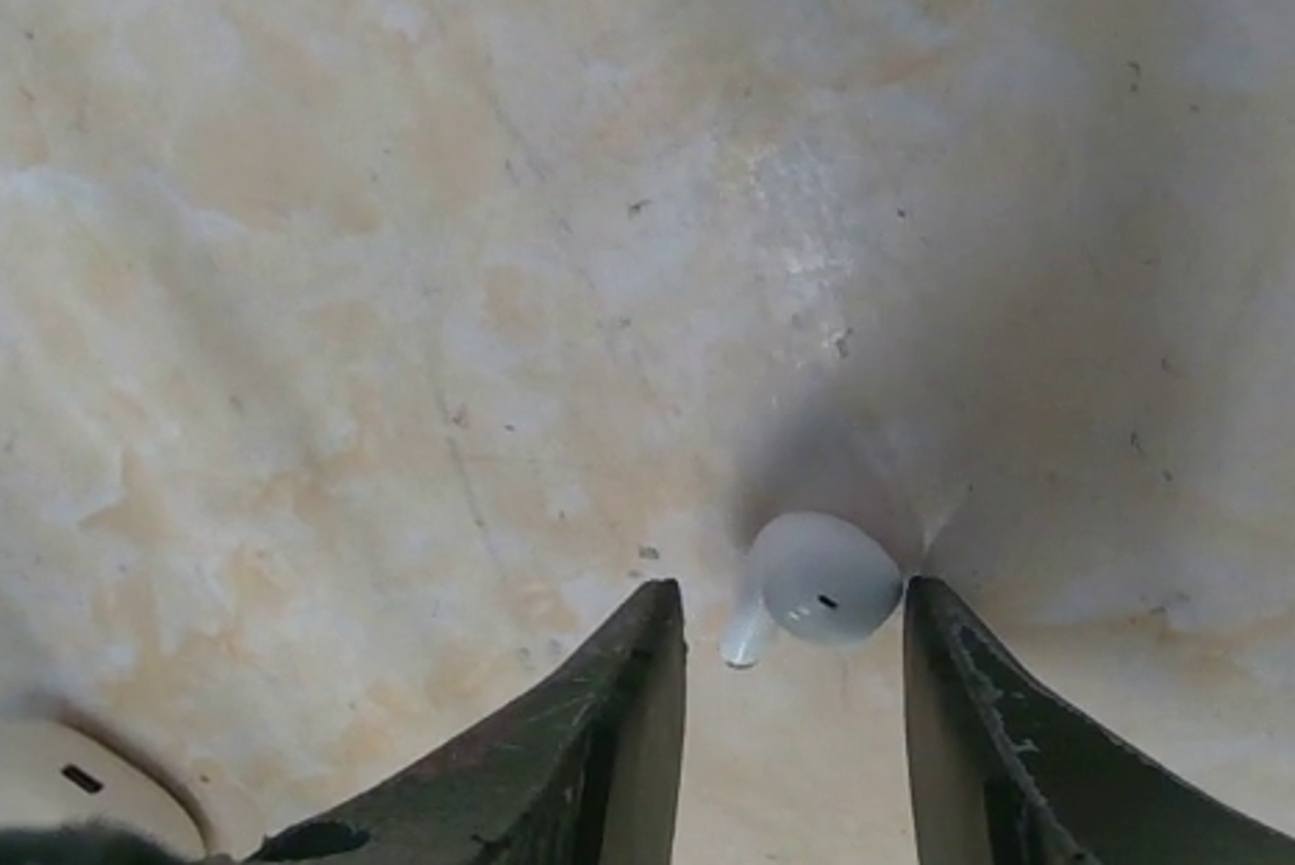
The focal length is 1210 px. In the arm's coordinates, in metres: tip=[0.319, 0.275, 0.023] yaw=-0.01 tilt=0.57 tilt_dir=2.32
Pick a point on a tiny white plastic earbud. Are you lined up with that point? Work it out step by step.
Tiny white plastic earbud: pixel (823, 577)
Going straight down, the gripper lands at: (811, 581)
Offset right in the picture ≈ 0.002 m
Offset up in the picture ≈ 0.001 m
Picture right, in the arm's axes = (cos(yaw), sin(yaw)) = (cos(-0.01), sin(-0.01)) = (1.000, -0.010)
Picture up, in the arm's axes = (-sin(yaw), cos(yaw)) = (0.010, 1.000)
Move = offset right × picture right + offset up × picture up = 0.002 × (1.000, -0.010) + 0.001 × (0.010, 1.000) = (0.002, 0.001) m
Target = tip + move = (0.319, 0.275) + (0.002, 0.001) = (0.321, 0.276) m
Length of the move = √(0.002² + 0.001²) = 0.002 m
Lined up (within 0.02 m)? 0.002 < 0.02, so yes
